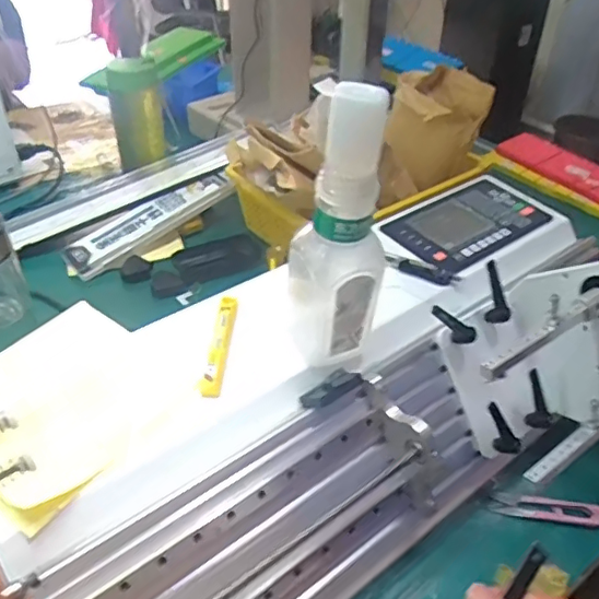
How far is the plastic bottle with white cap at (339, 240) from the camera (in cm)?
42.8
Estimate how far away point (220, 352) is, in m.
0.48
